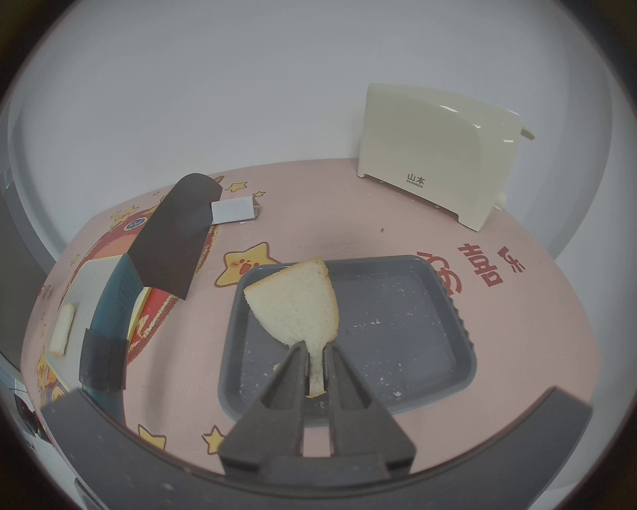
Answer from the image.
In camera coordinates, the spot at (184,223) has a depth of 141 mm.
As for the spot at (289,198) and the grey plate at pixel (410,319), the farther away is the spot at (289,198).
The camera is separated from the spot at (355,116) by 309 mm.
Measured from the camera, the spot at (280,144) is 338 mm away.
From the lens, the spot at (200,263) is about 155 mm away.
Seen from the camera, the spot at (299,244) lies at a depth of 174 mm.
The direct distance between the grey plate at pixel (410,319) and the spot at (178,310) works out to 188 mm.
